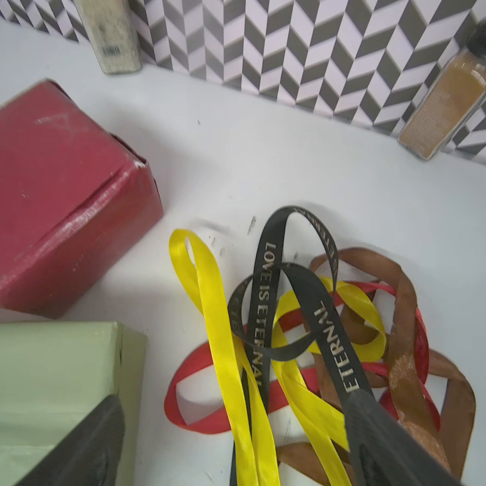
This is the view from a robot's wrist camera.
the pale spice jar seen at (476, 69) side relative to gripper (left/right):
right
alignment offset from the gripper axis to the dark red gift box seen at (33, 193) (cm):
left by 13.8, up by 3.1
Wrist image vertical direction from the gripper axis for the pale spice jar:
up
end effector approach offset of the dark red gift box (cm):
14.0
